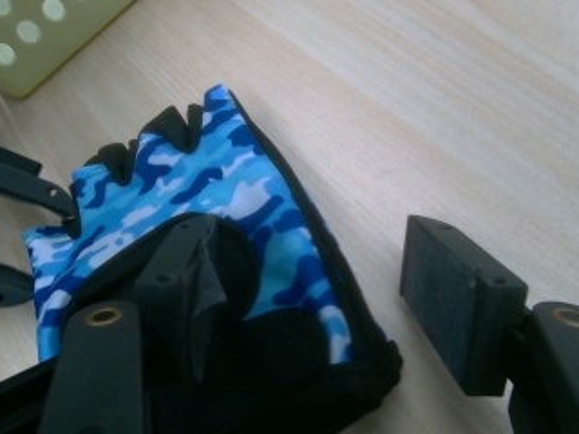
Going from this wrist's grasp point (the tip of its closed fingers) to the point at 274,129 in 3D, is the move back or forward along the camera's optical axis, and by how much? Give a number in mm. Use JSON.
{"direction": "forward", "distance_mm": 34}

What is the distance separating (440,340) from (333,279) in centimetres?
2.5

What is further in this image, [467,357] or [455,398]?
[455,398]

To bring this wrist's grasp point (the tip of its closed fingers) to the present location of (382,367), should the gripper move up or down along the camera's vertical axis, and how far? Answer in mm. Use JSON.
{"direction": "down", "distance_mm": 24}

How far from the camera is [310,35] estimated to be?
159 mm

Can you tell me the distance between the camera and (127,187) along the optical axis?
112 millimetres

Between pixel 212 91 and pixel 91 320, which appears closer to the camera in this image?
pixel 91 320

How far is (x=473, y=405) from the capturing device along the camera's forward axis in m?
0.101

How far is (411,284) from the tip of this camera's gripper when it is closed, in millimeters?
31

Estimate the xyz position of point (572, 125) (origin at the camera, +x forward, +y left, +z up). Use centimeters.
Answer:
(12.1, -8.5, 2.8)

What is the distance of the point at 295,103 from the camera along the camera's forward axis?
0.148 m

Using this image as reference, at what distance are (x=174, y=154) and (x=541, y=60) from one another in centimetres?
12.1

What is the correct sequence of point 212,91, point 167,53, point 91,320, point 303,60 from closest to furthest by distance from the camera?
point 91,320
point 212,91
point 303,60
point 167,53

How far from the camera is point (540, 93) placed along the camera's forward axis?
127mm

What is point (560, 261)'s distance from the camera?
10.9cm

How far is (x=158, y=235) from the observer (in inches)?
3.78

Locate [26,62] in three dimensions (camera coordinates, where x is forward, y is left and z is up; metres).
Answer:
(0.175, 0.122, 0.072)

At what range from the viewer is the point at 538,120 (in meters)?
0.124

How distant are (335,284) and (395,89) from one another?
0.281ft

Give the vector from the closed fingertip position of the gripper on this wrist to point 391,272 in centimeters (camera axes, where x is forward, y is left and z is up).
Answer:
(0.5, -2.6, -0.8)

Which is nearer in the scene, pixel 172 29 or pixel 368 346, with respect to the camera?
pixel 368 346

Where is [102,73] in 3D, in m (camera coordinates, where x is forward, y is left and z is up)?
(0.181, 0.088, 0.068)

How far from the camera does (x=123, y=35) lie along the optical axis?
187 millimetres

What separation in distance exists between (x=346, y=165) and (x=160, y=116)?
6.2cm

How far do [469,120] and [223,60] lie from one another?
0.100 m

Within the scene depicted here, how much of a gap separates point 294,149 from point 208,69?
58 mm

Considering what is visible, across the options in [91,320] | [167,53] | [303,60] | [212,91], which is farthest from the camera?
[167,53]
